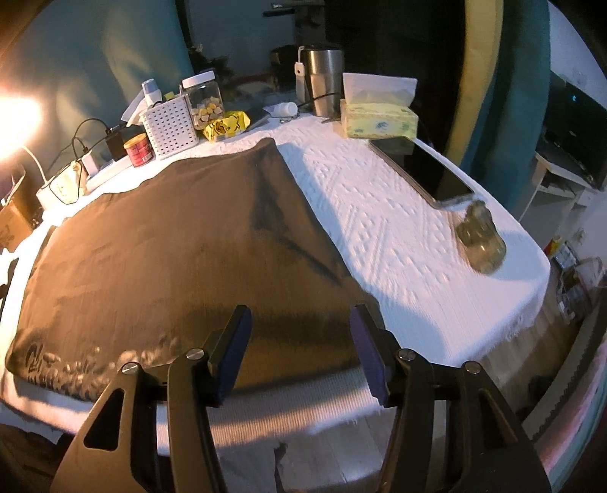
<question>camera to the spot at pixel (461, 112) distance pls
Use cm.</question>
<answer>46.5 cm from the camera.</answer>
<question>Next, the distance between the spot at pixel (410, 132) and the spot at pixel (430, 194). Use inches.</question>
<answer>6.5 in</answer>
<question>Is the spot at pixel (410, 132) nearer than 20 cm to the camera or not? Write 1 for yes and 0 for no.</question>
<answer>0</answer>
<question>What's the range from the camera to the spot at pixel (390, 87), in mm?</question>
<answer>Estimated at 281 mm.</answer>
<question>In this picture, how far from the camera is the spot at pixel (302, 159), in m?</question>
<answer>Estimated at 0.315 m.</answer>
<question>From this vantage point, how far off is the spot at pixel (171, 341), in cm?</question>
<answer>14.8 cm.</answer>
